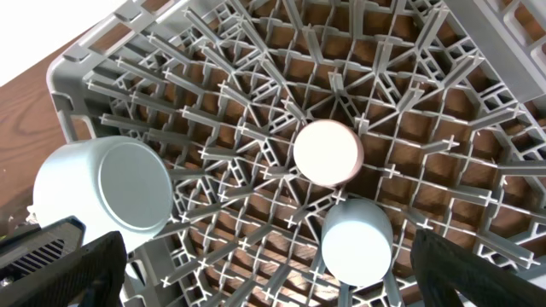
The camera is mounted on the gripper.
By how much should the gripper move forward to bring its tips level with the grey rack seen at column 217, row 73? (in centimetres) 33.2 cm.
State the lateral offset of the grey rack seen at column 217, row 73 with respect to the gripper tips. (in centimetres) Left by 7.8 cm.
